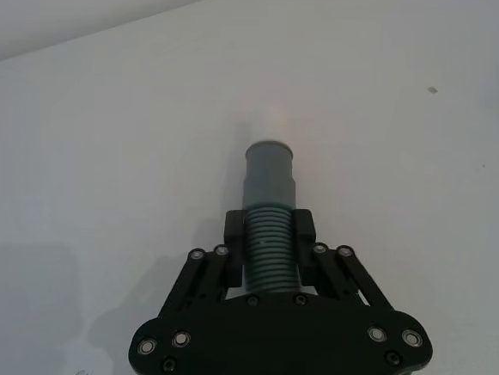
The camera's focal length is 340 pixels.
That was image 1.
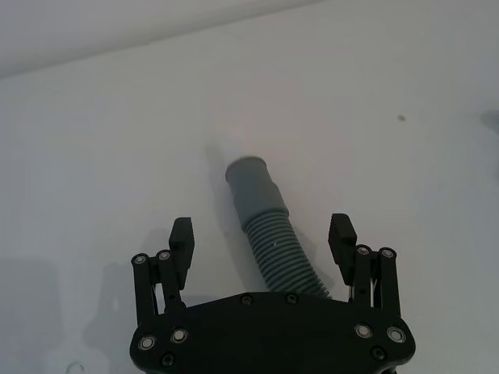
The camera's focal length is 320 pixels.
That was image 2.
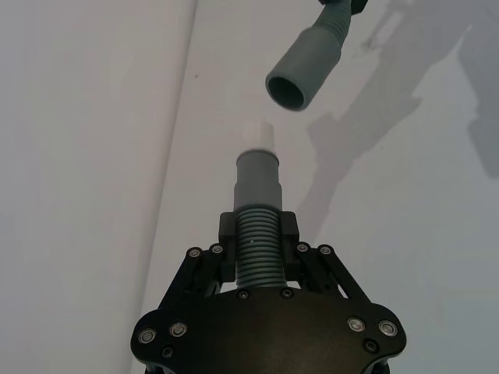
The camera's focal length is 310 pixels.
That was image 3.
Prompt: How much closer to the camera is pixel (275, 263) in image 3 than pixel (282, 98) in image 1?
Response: 2.8 inches

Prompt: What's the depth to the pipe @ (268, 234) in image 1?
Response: 6.0 inches

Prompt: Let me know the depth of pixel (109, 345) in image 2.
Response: 6.7 inches

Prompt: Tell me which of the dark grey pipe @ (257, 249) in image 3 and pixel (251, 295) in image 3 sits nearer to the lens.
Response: Pixel (251, 295) in image 3

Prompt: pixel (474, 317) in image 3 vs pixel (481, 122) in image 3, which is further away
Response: Pixel (481, 122) in image 3

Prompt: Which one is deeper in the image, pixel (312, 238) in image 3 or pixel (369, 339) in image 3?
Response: Pixel (312, 238) in image 3

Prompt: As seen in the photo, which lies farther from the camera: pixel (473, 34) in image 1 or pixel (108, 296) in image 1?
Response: Pixel (473, 34) in image 1

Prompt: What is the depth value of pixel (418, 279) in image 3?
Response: 7.6 inches

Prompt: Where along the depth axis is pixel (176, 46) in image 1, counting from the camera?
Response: 10.5 inches

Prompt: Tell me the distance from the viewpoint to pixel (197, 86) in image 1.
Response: 9.4 inches

